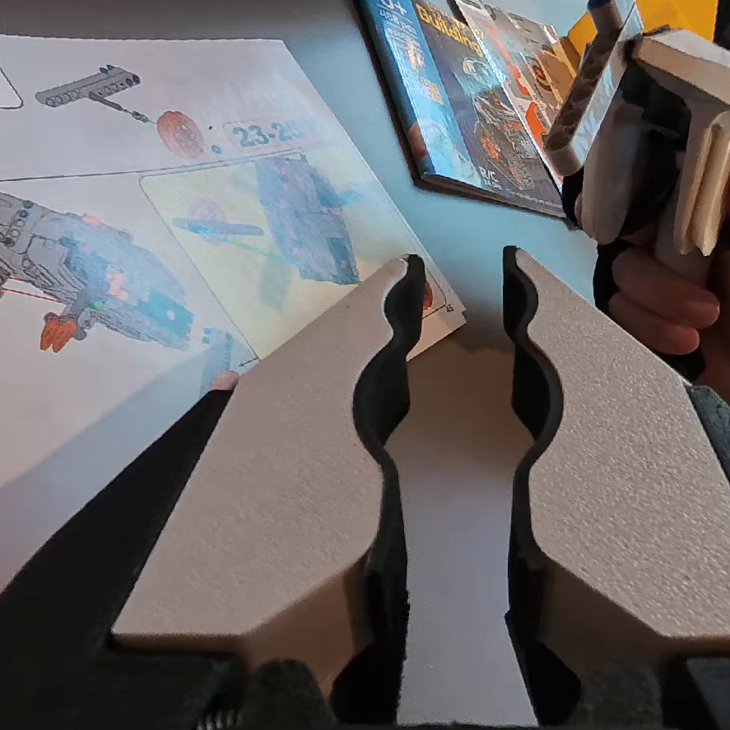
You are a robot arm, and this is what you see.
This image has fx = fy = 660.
[request] Depth-wise, which is further back, the open instruction booklet @ (20, 213) or the smaller blue booklet @ (448, 94)? Reply in plain English.
[reply] Depth comparison of the open instruction booklet @ (20, 213) and the smaller blue booklet @ (448, 94): the farther is the smaller blue booklet.
[request] Depth ordering question: the beam @ (589, 76) in front of point (310, 702) relative to the camera?
[reply] No.
[request] Find the depth of point (385, 291). Reply in plain English.
[reply] The camera is separated from point (385, 291) by 11.7 cm.
[request] point (547, 274) or point (86, 679) nearer to camera
Reply in plain English.
[reply] Point (547, 274) and point (86, 679) differ in depth, and the closer of them is point (86, 679).
